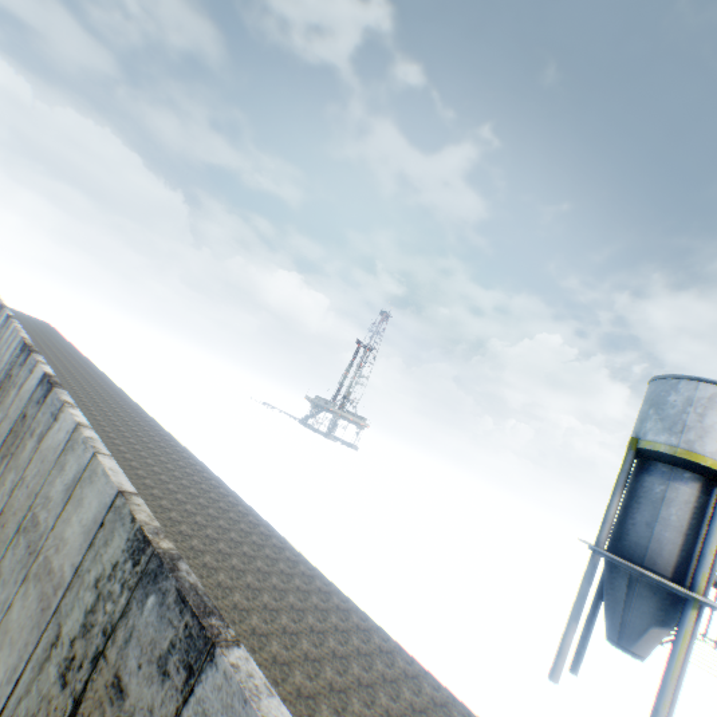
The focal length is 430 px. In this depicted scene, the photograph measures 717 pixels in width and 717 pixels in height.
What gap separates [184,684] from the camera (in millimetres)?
2904

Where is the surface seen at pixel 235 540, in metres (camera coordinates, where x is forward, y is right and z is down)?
(15.53, -4.41, 6.57)

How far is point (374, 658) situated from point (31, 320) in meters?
67.4

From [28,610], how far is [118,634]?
2219 mm

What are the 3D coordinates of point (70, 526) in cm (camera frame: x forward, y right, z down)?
(516, -339, 198)

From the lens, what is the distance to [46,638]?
440 centimetres

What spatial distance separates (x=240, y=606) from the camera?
11316 millimetres

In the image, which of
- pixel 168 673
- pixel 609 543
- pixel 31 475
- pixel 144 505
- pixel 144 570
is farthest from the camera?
pixel 609 543

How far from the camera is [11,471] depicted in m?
7.75

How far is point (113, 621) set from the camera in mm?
3758

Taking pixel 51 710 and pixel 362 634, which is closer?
pixel 51 710

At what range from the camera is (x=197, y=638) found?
9.84 feet

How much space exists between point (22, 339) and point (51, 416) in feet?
23.1

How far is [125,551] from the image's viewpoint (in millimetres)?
4108

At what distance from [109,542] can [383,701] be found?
887 cm

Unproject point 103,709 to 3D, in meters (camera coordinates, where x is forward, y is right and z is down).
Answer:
(3.35, -1.95, 2.70)

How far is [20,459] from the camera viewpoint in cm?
769

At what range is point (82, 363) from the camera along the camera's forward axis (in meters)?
41.7

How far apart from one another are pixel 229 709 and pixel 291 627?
1019 centimetres

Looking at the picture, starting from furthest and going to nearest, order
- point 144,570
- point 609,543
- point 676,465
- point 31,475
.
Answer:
point 609,543 → point 676,465 → point 31,475 → point 144,570

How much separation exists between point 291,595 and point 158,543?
1087cm

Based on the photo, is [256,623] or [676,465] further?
[676,465]
